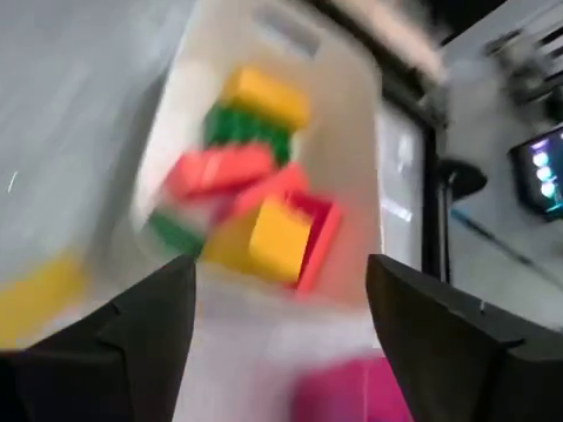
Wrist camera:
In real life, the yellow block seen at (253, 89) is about 6.8 cm long.
